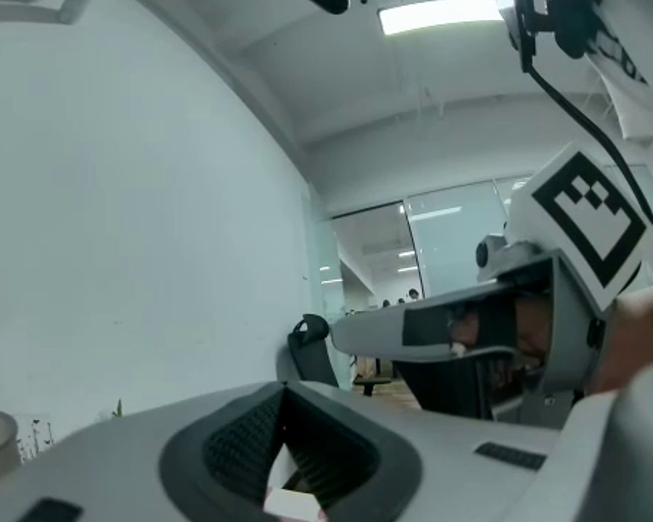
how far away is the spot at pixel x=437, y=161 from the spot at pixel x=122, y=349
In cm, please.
~295.6 centimeters
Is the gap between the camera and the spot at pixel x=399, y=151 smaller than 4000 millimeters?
Yes
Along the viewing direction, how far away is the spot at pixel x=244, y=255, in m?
About 1.024 meters from the camera.
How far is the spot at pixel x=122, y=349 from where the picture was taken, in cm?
35.6 centimeters, roughly.
